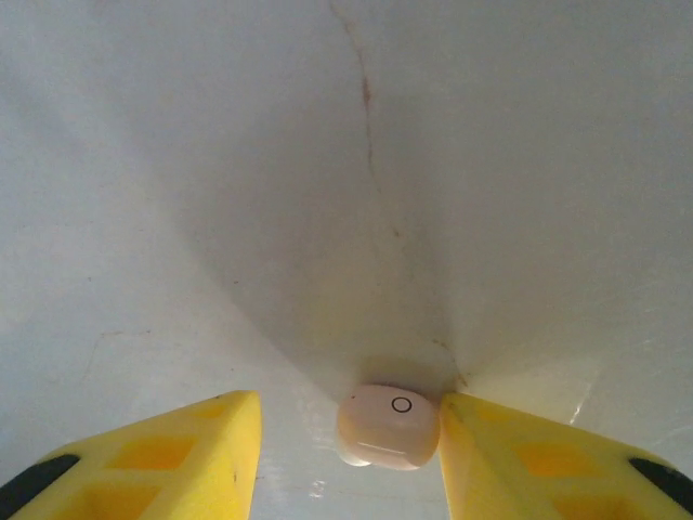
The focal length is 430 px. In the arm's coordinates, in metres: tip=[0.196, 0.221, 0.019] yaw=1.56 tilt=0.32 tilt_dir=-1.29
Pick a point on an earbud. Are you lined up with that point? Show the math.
Earbud: pixel (388, 428)
Spot straight below the gripper: (350, 412)
Offset right in the picture ≈ 0.010 m
Offset up in the picture ≈ 0.005 m (as if seen from straight overhead; perspective puts the point's pixel below the landing spot)
Picture right, in the arm's axes = (cos(yaw), sin(yaw)) = (cos(1.56), sin(1.56)) = (0.011, 1.000)
Picture up, in the arm's axes = (-sin(yaw), cos(yaw)) = (-1.000, 0.011)
Move = offset right * picture right + offset up * picture up = 0.010 * (0.011, 1.000) + 0.005 * (-1.000, 0.011) = (-0.005, 0.010) m
New position = tip + move = (0.196, 0.221) + (-0.005, 0.010) = (0.191, 0.231) m
Length of the move = sqrt((-0.005)^2 + 0.010^2) = 0.011 m
Lined up (within 0.02 m)? 0.011 < 0.02, so yes
